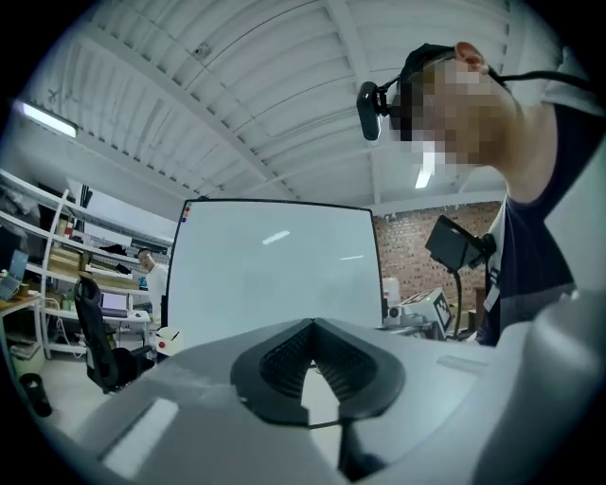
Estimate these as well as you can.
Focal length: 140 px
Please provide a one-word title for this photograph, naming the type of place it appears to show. Workshop
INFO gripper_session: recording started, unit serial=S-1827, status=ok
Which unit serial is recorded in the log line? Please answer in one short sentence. The recorded unit serial is S-1827.
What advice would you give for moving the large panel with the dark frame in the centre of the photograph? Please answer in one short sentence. Hold it firmly by its frame on both sides and keep it upright.
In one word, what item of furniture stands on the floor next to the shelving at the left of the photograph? Chair
Using depth, how far is the board at column 275, row 274 from the point at column 226, row 169? Just about 2000 mm.
